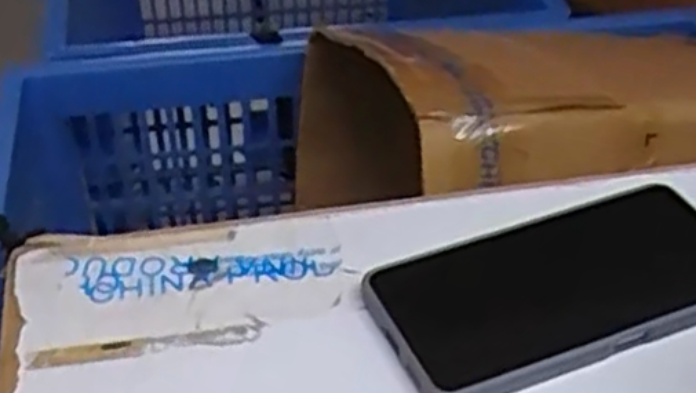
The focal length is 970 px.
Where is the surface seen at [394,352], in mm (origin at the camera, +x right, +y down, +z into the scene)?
(19, 65, 402)

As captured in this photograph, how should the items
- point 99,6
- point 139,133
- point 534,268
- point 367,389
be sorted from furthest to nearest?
point 99,6
point 139,133
point 534,268
point 367,389

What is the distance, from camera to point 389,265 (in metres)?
0.433

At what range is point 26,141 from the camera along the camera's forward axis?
1.148 metres

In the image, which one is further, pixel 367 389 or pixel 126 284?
pixel 126 284

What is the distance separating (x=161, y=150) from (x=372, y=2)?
34.24 inches

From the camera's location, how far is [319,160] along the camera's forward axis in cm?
116.2

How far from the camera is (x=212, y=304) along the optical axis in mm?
425

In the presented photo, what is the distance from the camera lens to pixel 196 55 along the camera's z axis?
1.093m

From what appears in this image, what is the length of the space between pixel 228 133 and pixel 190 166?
0.201 ft

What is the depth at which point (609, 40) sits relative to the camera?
1088 mm

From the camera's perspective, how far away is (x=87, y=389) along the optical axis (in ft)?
1.299

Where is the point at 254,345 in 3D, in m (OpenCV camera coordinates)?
(-0.040, 0.064, 0.413)

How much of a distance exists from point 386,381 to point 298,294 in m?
0.062

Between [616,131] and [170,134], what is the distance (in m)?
0.589

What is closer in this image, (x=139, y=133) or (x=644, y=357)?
(x=644, y=357)

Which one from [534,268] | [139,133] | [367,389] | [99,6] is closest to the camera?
[367,389]

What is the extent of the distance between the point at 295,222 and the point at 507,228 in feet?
0.330

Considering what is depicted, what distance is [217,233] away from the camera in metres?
0.460

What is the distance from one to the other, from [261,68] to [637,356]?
767 mm

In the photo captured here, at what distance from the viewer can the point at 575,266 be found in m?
0.434

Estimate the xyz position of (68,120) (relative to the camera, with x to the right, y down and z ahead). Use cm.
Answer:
(-32.9, -8.9, 113.1)
